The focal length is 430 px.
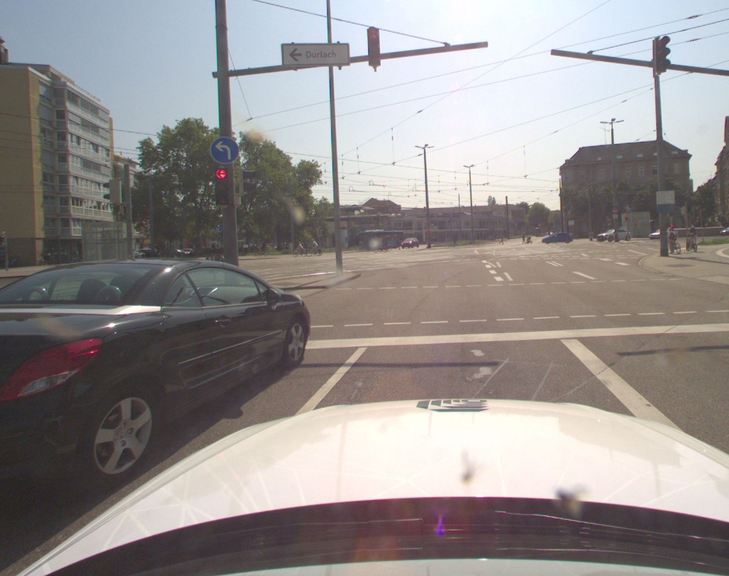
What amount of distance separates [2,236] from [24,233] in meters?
2.08

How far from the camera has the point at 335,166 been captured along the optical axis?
17081 mm

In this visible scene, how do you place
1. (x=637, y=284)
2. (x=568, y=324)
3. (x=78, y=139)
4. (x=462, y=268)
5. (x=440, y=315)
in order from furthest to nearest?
(x=78, y=139)
(x=462, y=268)
(x=637, y=284)
(x=440, y=315)
(x=568, y=324)

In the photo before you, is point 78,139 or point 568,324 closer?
point 568,324

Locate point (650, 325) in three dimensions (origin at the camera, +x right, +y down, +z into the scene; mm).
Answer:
(4756, 658, 6523)

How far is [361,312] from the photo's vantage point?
9.32m

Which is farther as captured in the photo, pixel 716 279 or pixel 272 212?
pixel 272 212

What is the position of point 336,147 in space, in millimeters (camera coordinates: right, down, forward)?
(-1023, -5501, 17066)

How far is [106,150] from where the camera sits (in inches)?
2814

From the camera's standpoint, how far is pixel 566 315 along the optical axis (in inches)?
307

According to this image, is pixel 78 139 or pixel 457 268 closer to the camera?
pixel 457 268

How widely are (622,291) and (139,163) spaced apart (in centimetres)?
6945

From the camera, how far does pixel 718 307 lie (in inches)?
305

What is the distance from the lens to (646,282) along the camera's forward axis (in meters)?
12.4

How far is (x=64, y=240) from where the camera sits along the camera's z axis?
63.6 metres

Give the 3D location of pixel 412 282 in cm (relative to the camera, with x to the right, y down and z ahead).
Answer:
(181, -20, 1553)

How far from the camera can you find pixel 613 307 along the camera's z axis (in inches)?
329

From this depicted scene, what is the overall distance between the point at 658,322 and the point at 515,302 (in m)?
3.28

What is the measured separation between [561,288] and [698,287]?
378 cm

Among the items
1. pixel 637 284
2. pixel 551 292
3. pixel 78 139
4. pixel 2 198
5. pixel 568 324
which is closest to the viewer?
pixel 568 324

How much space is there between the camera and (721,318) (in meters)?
6.73

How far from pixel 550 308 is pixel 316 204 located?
248ft

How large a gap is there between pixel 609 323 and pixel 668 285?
668cm
